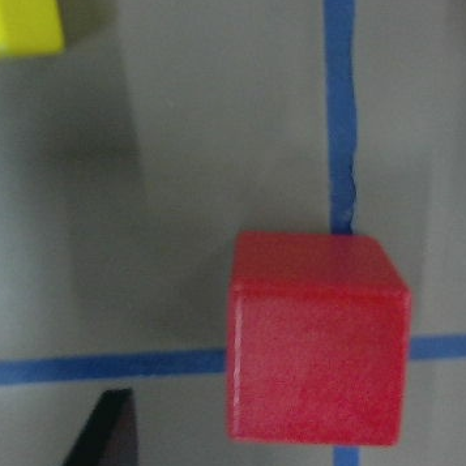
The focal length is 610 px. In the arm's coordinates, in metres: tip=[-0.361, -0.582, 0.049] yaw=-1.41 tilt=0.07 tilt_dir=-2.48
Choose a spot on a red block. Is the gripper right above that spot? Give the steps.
Red block: pixel (320, 338)
Where the gripper would land: (313, 390)
Error right in the picture ≈ 0.002 m
Error up in the picture ≈ 0.015 m
Picture right, in the arm's axes = (cos(yaw), sin(yaw)) = (cos(-1.41), sin(-1.41)) = (0.160, -0.987)
Picture up, in the arm's axes = (-sin(yaw), cos(yaw)) = (0.987, 0.160)
Move = error right × picture right + error up × picture up = 0.002 × (0.160, -0.987) + 0.015 × (0.987, 0.160) = (0.015, 0.000) m
New position = tip + move = (-0.361, -0.582) + (0.015, 0.000) = (-0.346, -0.582) m
Length of the move = √(0.015² + 0.000²) = 0.015 m
Lined up (within 0.02 m)? 0.015 < 0.02, so yes
